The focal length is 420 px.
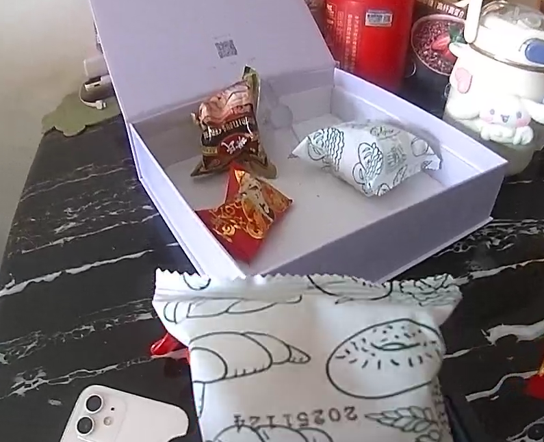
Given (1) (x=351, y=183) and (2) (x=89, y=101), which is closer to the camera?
(1) (x=351, y=183)

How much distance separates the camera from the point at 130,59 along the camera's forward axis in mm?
356

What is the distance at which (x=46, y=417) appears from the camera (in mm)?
206

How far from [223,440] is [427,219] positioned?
21.7 centimetres

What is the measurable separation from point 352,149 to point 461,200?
0.308ft

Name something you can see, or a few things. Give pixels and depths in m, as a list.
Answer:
- open white gift box (410,230): 0.253 m
- brown snack packet (228,124): 0.338 m
- black marbled table (66,230): 0.335 m
- white bread packet (326,435): 0.073 m
- small red packet (245,214): 0.288 m

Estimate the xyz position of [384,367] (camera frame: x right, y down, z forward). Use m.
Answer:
(0.024, 0.031, 0.084)

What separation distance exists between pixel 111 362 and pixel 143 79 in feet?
0.806

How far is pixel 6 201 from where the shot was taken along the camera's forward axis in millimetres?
655

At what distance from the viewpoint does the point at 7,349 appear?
0.243 meters

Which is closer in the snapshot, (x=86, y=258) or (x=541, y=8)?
(x=86, y=258)

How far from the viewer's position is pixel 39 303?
27.4cm

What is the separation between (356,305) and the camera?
9.8 centimetres

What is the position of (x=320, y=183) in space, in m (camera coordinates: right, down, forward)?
(0.040, -0.032, 0.354)

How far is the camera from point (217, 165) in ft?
1.154

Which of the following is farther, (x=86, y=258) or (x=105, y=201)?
(x=105, y=201)

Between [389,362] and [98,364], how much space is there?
8.18 inches

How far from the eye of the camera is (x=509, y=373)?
0.209m
